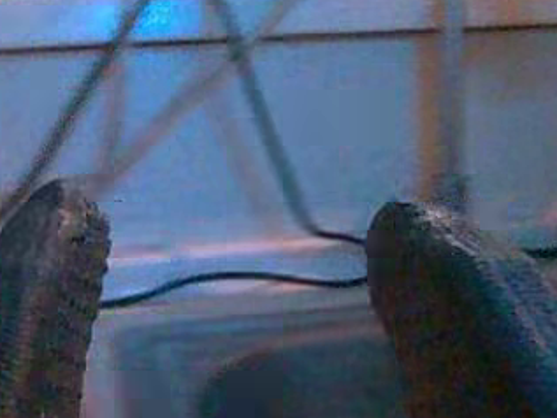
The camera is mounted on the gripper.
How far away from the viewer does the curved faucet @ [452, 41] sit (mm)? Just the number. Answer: 529
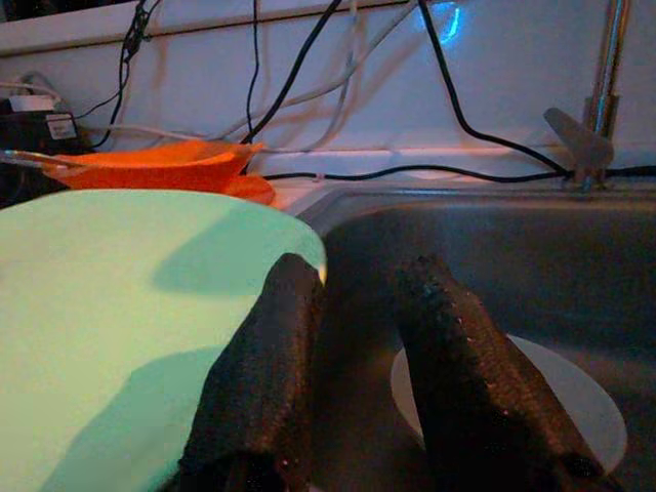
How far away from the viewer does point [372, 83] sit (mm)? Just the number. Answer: 483
